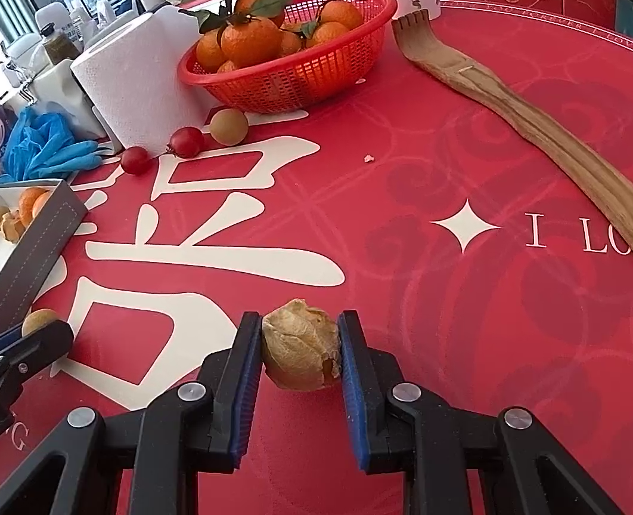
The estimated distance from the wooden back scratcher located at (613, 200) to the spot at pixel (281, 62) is eighteen centimetres.
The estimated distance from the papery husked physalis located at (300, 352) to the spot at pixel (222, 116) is seventeen centimetres.
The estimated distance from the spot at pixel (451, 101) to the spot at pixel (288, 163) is eleven centimetres.
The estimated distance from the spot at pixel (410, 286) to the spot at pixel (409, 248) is two centimetres.
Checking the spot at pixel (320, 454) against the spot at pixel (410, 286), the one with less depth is the spot at pixel (320, 454).
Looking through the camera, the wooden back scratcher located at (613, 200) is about twelve centimetres away.
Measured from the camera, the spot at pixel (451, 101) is twenty centimetres away.
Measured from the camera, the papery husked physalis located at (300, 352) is ten centimetres away.
